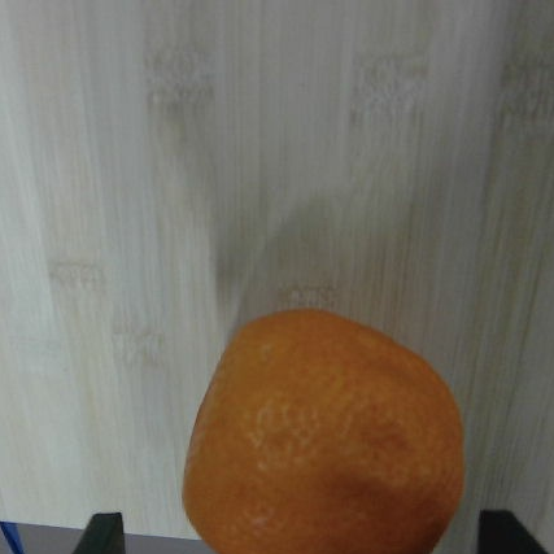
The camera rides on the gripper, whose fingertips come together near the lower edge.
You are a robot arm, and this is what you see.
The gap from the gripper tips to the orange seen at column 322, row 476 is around 32 mm.
